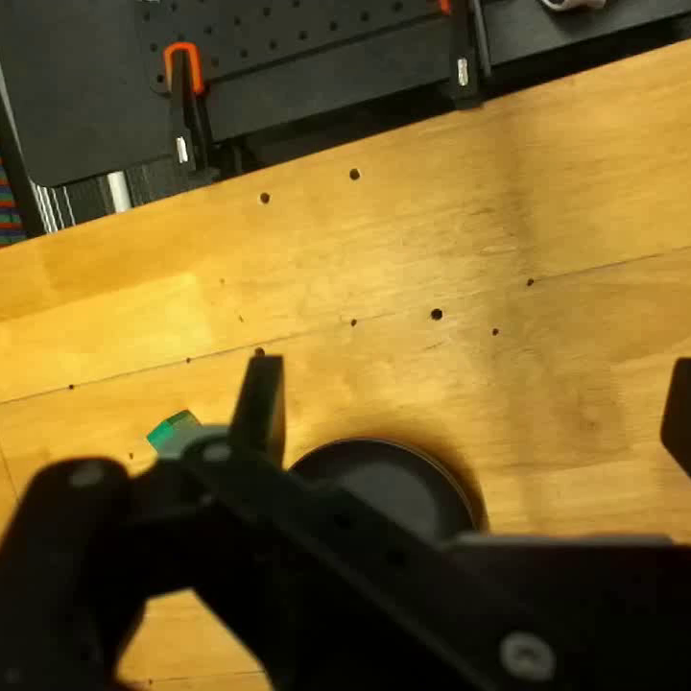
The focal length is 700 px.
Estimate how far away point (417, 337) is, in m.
0.591
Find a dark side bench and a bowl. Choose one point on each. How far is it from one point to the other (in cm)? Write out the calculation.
Dark side bench: pixel (311, 97), depth ≈ 59.5 cm
Bowl: pixel (450, 486), depth ≈ 56.3 cm
Offset in the image plane ≈ 34.2 cm
Depth offset = 59.5 - 56.3 = 3.2 cm
Straight-line distance = √(offset in the image plane² + depth offset²) = √(34.2² + 3.2²) = 34.3 cm
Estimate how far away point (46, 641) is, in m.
0.076
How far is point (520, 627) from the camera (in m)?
0.070
